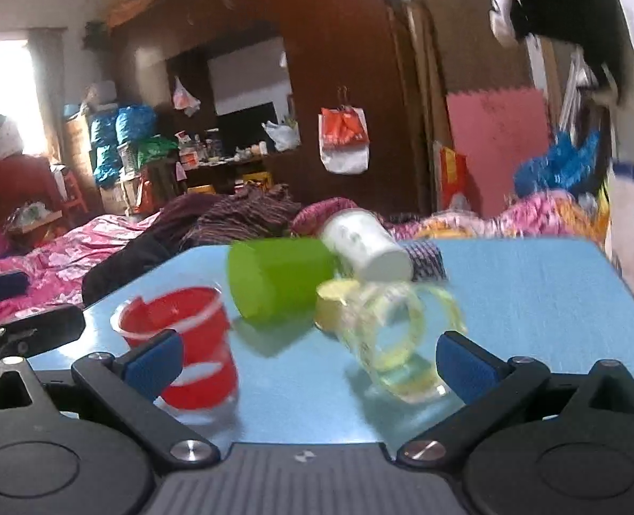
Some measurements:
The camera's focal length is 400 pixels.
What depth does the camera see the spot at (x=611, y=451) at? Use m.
~0.047 meters
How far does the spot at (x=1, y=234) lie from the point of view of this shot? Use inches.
~90.9 inches
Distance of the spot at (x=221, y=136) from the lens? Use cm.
~338.7 centimeters
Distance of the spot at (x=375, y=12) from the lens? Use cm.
~221.5 centimeters
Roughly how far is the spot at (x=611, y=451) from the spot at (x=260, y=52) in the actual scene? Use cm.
~365.4 centimeters
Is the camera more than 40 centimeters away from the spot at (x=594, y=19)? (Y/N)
Y
